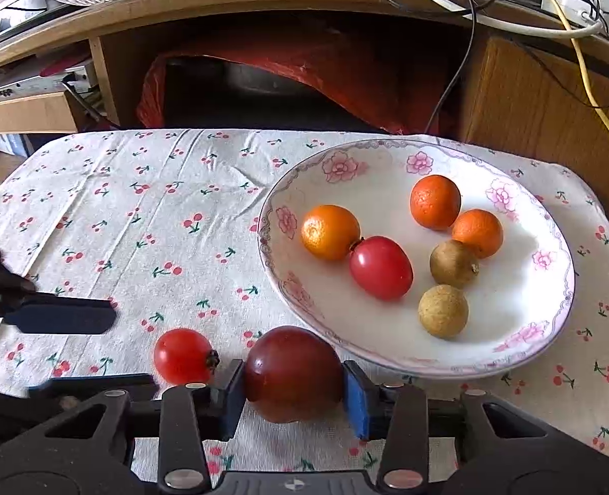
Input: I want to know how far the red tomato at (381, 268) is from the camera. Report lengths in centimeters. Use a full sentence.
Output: The red tomato at (381, 268) lies at roughly 18 cm from the camera.
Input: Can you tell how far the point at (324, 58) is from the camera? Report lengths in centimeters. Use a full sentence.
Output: Measured from the camera, the point at (324, 58) is 35 cm away.
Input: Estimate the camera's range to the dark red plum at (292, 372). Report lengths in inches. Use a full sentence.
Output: The z-distance from the camera to the dark red plum at (292, 372) is 5 in.
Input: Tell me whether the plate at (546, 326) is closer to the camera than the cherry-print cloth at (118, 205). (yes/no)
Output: Yes.
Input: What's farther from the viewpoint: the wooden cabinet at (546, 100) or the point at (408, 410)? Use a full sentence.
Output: In terms of distance to the camera, between the wooden cabinet at (546, 100) and the point at (408, 410) the larger belongs to the wooden cabinet at (546, 100).
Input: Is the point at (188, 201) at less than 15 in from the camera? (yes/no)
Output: Yes.
